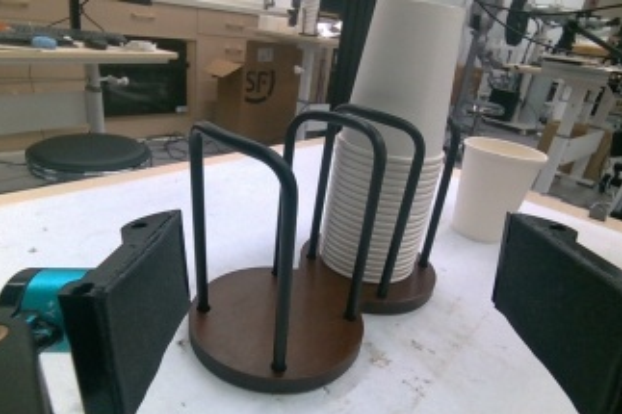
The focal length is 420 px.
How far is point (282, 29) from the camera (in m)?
2.569
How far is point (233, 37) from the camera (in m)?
2.885
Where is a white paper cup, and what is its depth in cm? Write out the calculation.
Location: (503, 164)
Opposite edges: (458, 184), (522, 197)
Size in pixels = √((522 − 458)² + (197 − 184)²) = 65 px
Physical size ≈ 6.0 cm
Distance = focal length × physical size / size in pixels = 420 × 6.0 / 65 = 38.8 cm
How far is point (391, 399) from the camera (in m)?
0.225
